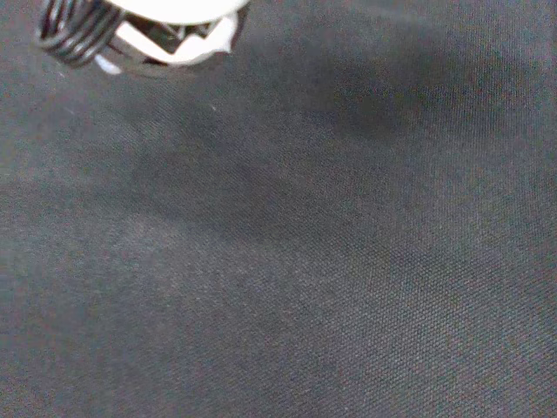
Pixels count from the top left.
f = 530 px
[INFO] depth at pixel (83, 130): 16.2 cm
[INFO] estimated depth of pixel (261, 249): 14.4 cm
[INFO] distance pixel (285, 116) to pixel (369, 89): 2.8 cm
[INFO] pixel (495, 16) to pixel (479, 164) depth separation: 2.5 cm
